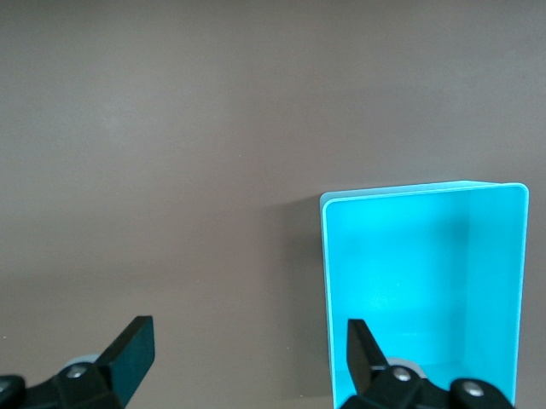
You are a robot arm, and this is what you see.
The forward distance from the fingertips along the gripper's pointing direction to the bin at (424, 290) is 34 centimeters.
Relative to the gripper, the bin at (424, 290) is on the right.
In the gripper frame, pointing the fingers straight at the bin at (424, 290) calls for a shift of 25 centimeters right and 11 centimeters down.
